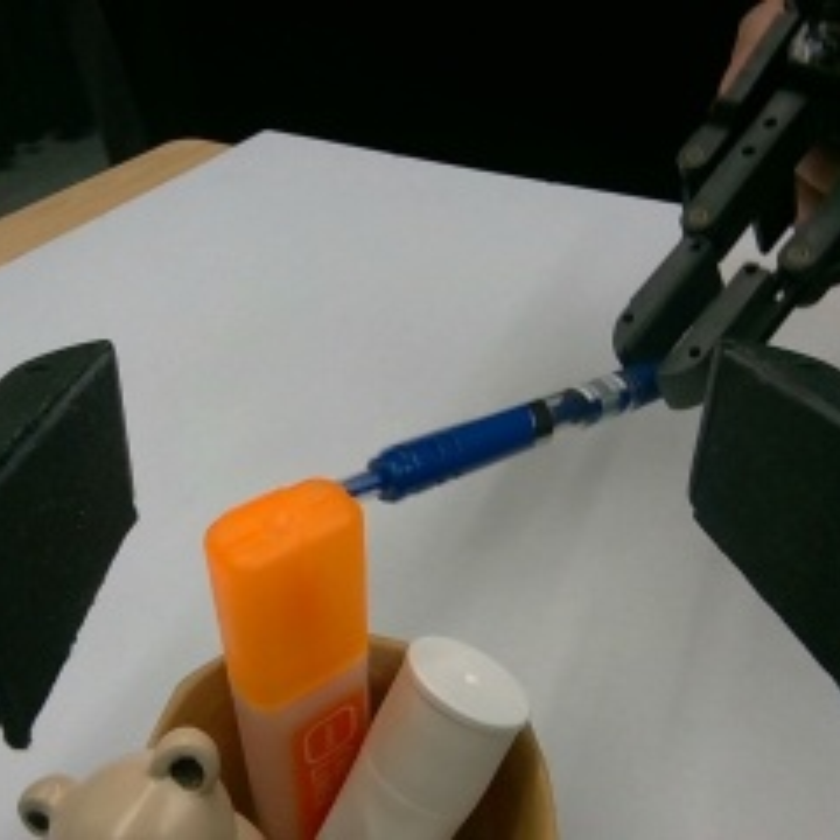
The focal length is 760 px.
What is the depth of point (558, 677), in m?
0.24
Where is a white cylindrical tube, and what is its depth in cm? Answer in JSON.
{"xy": [456, 708], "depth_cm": 13.0}
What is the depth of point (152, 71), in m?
1.35
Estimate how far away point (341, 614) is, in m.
0.13
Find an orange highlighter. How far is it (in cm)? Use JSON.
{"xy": [285, 544], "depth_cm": 12.1}
